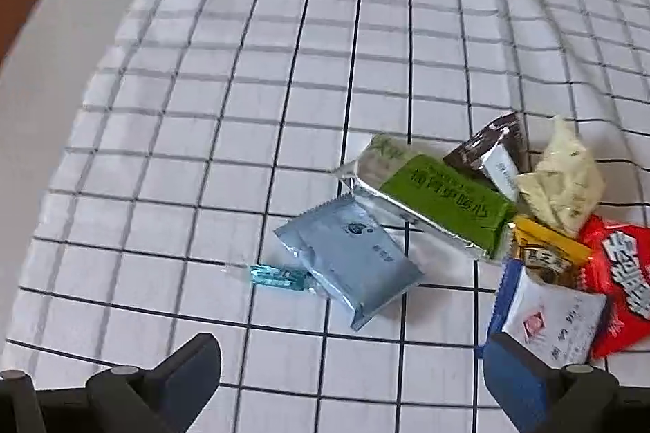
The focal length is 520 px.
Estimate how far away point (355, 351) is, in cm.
30.3
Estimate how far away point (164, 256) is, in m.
0.321
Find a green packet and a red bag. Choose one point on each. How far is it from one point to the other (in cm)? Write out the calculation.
Green packet: at (410, 183), depth ≈ 33.4 cm
Red bag: at (644, 268), depth ≈ 30.4 cm
Offset in the image plane ≈ 16.6 cm
Depth offset = 33.4 − 30.4 = 3.0 cm
Straight-line distance = √(offset in the image plane² + depth offset²) = √(16.6² + 3.0²) = 16.9 cm
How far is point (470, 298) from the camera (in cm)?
32.3
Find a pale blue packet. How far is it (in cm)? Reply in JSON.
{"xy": [337, 239], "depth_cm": 31.8}
